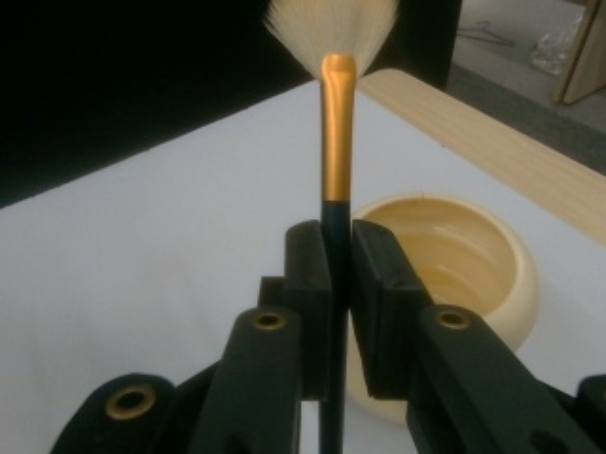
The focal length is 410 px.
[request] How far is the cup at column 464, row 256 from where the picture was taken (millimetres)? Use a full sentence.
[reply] Measured from the camera, the cup at column 464, row 256 is 239 mm away.
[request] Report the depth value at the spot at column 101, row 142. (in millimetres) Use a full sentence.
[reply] The spot at column 101, row 142 is at a depth of 447 mm.
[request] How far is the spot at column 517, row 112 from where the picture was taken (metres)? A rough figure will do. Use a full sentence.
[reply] The distance from the camera to the spot at column 517, row 112 is 1.61 m.
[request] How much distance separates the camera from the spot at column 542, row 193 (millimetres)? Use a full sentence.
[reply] Seen from the camera, the spot at column 542, row 193 lies at a depth of 381 mm.
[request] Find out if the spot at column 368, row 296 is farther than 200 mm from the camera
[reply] No
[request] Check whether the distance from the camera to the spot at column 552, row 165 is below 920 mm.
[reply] Yes
